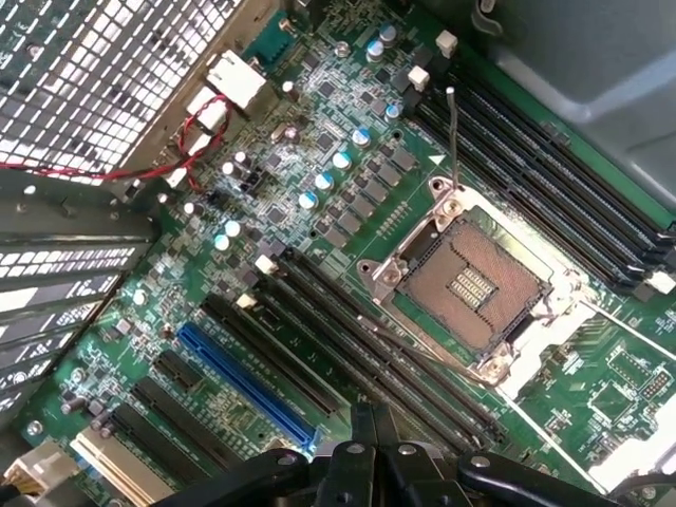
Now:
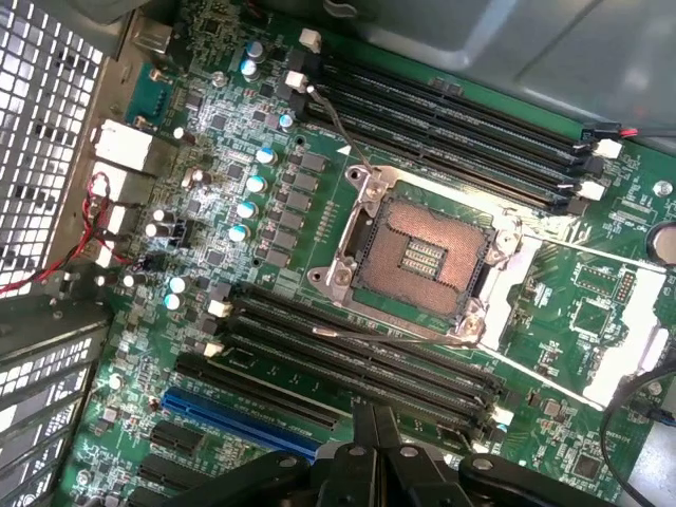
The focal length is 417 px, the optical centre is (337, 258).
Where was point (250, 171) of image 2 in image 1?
[340, 147]
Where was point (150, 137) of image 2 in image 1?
[263, 81]
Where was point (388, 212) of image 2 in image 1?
[456, 232]
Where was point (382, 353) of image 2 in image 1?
[401, 362]
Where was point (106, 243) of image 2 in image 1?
[186, 165]
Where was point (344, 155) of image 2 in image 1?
[434, 164]
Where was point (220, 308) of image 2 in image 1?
[267, 265]
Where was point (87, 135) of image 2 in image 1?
[206, 58]
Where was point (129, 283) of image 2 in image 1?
[189, 210]
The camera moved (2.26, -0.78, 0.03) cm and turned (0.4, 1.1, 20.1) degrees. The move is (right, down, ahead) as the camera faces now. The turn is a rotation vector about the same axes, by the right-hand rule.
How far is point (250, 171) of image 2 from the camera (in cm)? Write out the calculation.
Same point in image 1: (340, 147)
Lens distortion: small
With the camera's turn undone = (340, 147) rotated by (-0.4, -1.1, -20.1) degrees = (294, 157)
Parallax in x = 294 - 250 = 44 px
Pixels from centre = 294 - 337 = -43 px
Depth = (focal length · move right - pixels from centre · move ahead) / parallax = (417 · 2.26 - (-43) · 0.03) / 44 = (942.42 - (-1.29)) / 44 = 943.71 / 44 = 21.4 cm
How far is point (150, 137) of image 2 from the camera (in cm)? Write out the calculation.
Same point in image 1: (263, 81)
Lens distortion: small
With the camera's turn undone = (263, 81) rotated by (-0.4, -1.1, -20.1) degrees = (199, 121)
Parallax in x = 199 - 150 = 49 px
Pixels from centre = 199 - 337 = -138 px
Depth = (focal length · move right - pixels from centre · move ahead) / parallax = (417 · 2.26 - (-138) · 0.03) / 49 = (942.42 - (-4.14)) / 49 = 946.56 / 49 = 19.3 cm
